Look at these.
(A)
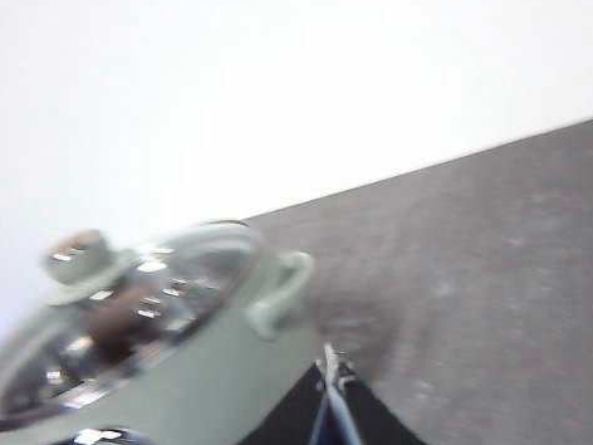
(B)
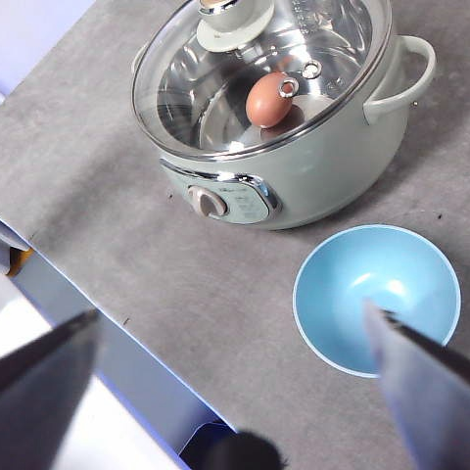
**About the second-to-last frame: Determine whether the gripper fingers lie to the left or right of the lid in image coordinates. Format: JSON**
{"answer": "right"}

